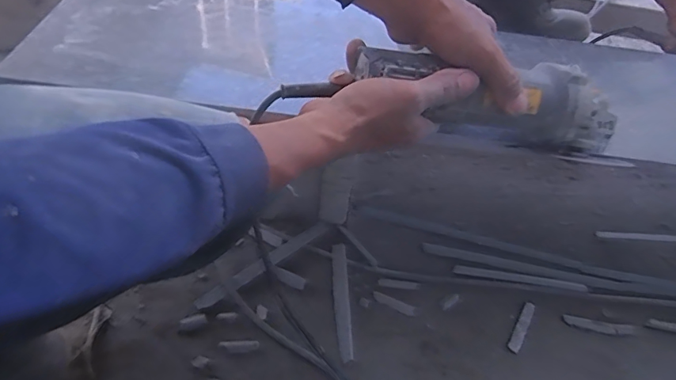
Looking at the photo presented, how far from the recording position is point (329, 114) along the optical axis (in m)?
0.36

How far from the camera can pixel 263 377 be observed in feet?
1.81

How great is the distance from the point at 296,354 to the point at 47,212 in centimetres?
40.1

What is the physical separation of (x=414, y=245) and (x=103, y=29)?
0.50 metres

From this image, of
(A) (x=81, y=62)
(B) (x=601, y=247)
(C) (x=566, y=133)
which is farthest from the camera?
(B) (x=601, y=247)

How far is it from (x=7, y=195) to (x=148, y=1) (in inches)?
17.88

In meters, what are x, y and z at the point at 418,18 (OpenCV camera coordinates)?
(0.067, -0.142, 0.383)

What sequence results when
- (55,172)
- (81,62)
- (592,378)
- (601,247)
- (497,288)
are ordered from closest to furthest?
(55,172) → (81,62) → (592,378) → (497,288) → (601,247)

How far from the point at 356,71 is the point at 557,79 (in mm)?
186

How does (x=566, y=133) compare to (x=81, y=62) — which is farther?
(x=81, y=62)

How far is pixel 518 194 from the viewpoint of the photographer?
0.77 meters

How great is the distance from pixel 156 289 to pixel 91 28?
335 mm

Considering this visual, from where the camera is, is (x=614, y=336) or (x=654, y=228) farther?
(x=654, y=228)

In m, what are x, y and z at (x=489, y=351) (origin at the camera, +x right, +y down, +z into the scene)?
(0.195, 0.208, 0.595)

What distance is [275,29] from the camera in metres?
0.59

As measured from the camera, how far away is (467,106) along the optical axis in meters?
0.40

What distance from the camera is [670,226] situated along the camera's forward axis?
0.76 metres

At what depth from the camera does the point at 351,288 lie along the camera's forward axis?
2.082 ft

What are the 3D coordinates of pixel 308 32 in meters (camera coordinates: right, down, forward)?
(-0.038, -0.201, 0.589)

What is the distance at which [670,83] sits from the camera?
0.59 m

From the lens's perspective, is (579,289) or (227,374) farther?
(579,289)

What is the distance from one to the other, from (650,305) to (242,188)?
65.0cm

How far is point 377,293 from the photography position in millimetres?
635
